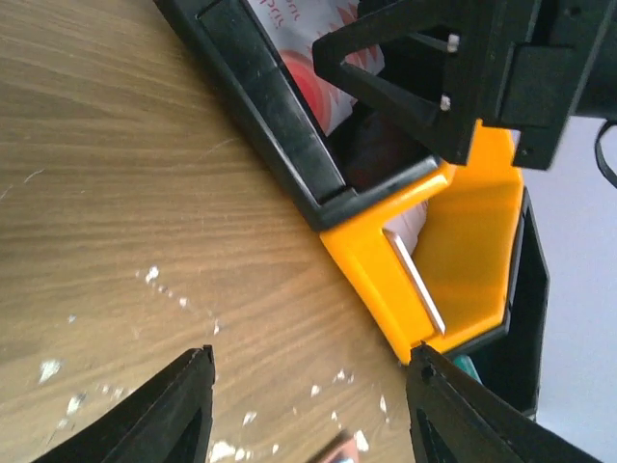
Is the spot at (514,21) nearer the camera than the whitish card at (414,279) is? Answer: Yes
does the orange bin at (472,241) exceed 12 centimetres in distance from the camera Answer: Yes
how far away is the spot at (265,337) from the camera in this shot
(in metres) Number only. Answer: 0.192
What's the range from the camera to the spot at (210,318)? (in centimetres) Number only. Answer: 16.9
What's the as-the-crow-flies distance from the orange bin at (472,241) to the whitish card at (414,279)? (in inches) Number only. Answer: 3.9
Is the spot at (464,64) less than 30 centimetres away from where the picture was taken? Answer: Yes
